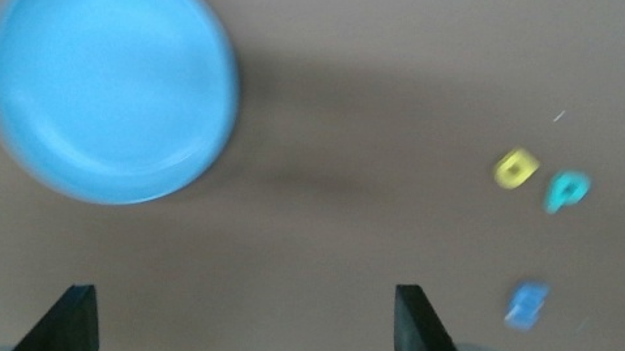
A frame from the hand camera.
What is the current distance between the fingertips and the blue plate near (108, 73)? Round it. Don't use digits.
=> Twenty-nine centimetres
